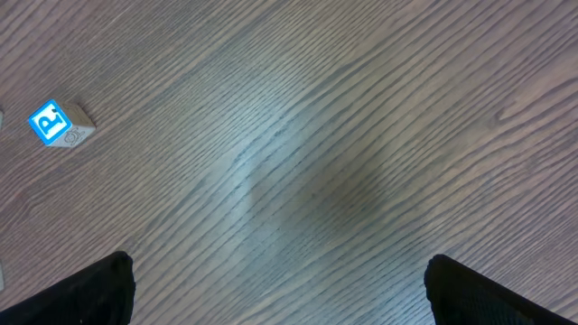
The left/right gap between the gripper fingers and the blue-lettered cube at (60,123) measures nineteen centimetres to the left.
Projected onto the approach axis, the distance from the fingertips to the blue-lettered cube at (60,123) comes to seventeen centimetres.
